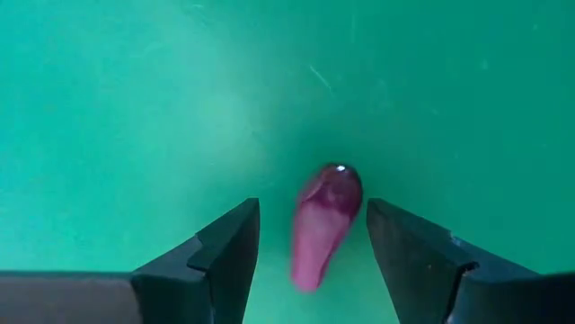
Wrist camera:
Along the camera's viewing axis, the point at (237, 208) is 96 mm out.
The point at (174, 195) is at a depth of 140 mm.
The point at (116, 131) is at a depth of 140 mm.
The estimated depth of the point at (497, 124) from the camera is 133 mm.
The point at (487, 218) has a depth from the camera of 135 mm.
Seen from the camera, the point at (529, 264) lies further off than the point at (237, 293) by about 57 mm.
